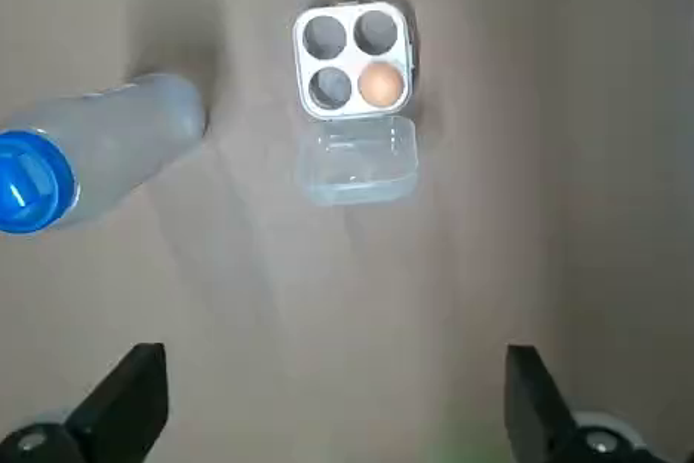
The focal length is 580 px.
Projected onto the approach axis, the distance from the fingertips to the small egg box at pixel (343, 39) comes to 15.5 inches.
The approach depth from the fingertips to the brown egg at pixel (383, 80) is about 14.4 inches.
For a straight-on approach to the bottle, shift the end effector 7.3 inches left and 1.2 inches up.
The TCP must translate sideways to align with the brown egg at pixel (383, 80), by 0.5 inches right.
The along-axis distance from the fingertips to the bottle works out to 8.1 inches.
